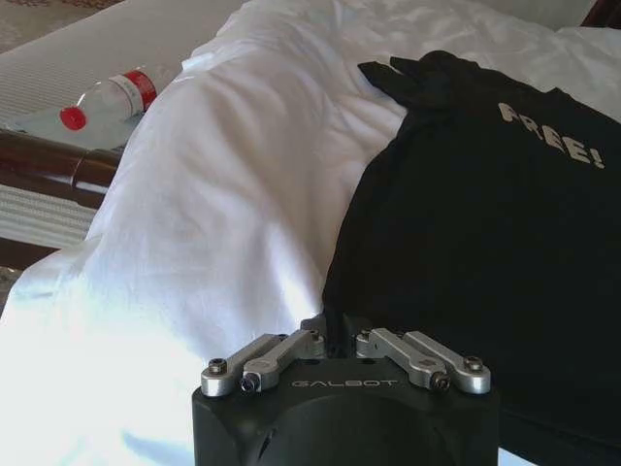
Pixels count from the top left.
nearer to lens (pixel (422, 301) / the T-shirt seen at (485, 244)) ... Pixel (422, 301).
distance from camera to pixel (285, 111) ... 13.7 inches.
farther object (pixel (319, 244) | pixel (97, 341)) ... Pixel (319, 244).
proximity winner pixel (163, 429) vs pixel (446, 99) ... Pixel (163, 429).
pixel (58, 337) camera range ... 7.4 inches.
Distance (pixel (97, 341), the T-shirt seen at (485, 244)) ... 12.0 inches.
